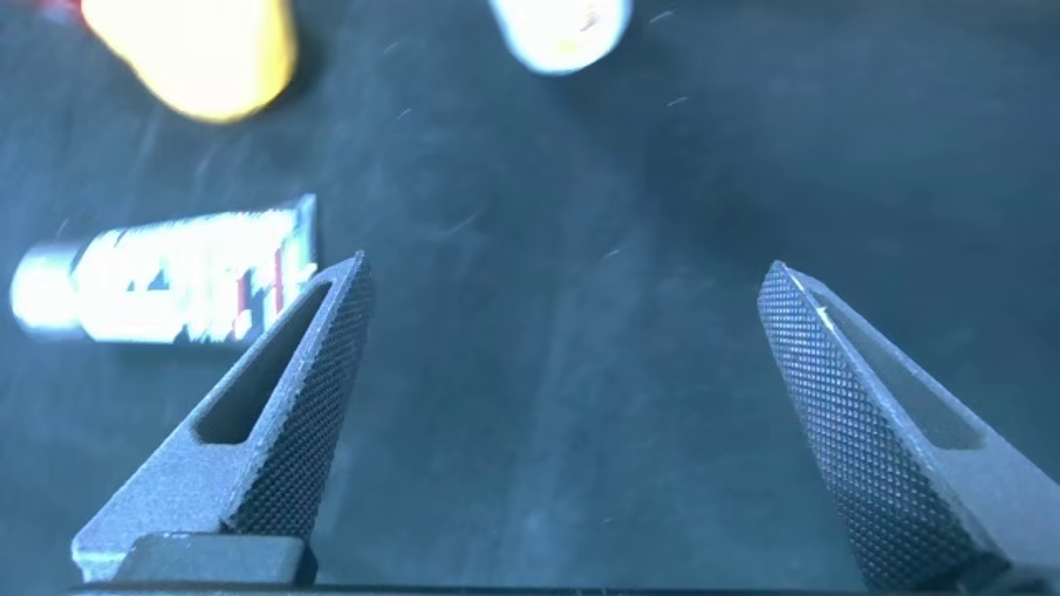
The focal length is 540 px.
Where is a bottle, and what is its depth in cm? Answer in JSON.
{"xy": [560, 32], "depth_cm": 22.4}
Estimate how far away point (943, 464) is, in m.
0.08
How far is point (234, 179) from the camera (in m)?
0.28
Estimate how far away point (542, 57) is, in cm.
23.7
